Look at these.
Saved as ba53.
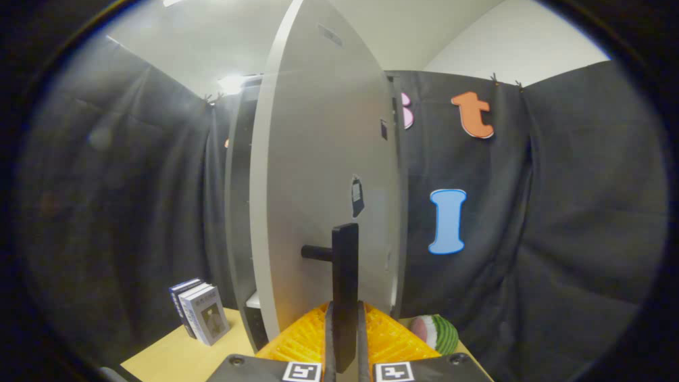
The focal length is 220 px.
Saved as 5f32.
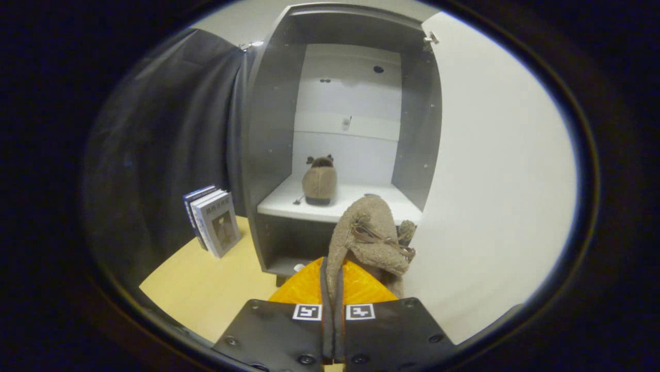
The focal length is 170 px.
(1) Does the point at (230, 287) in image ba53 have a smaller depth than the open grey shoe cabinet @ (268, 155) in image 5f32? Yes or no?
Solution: No
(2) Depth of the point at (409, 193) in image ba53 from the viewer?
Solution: 87.2 centimeters
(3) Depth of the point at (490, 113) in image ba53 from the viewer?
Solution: 80.5 centimeters
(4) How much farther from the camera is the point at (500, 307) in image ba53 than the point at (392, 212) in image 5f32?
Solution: 42.4 centimeters
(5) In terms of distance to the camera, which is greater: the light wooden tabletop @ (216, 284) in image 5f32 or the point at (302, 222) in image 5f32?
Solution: The point at (302, 222) in image 5f32
